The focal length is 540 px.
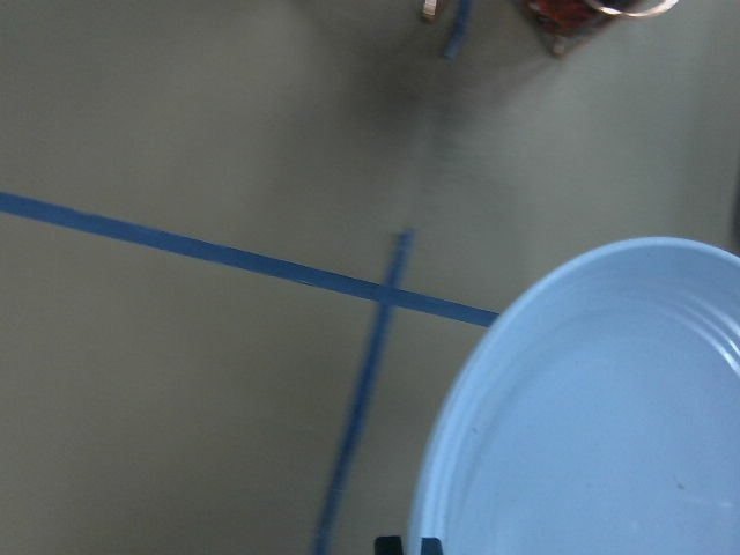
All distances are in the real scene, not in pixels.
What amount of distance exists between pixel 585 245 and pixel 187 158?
23.9cm

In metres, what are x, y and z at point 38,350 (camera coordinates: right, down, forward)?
(-0.163, 0.035, 0.264)

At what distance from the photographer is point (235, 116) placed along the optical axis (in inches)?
11.39

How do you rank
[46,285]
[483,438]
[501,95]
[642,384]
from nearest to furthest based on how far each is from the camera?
1. [483,438]
2. [642,384]
3. [46,285]
4. [501,95]

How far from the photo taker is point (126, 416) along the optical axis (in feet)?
0.89

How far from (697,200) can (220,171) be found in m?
0.30

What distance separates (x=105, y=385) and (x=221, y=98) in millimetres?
160

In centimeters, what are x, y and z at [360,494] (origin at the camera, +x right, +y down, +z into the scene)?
(-0.6, 11.8, 29.6)

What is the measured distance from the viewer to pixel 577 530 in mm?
193

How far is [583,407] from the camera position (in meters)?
0.20

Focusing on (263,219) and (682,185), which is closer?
(263,219)

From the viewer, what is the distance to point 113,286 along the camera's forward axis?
10.73 inches

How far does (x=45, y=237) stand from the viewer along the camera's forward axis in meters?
0.27

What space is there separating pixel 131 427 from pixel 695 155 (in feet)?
1.25

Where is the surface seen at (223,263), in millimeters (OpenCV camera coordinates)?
(-78, -9, 285)

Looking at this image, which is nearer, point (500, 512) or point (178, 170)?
point (500, 512)

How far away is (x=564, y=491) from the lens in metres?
0.19

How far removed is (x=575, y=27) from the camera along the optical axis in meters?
0.34

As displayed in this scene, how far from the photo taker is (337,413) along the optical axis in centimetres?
29.5

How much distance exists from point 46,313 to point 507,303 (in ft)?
0.81

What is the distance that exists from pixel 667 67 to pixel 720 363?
9.24 inches

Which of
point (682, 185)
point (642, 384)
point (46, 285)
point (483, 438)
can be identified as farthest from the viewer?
point (682, 185)

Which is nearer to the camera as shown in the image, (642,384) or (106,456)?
(642,384)
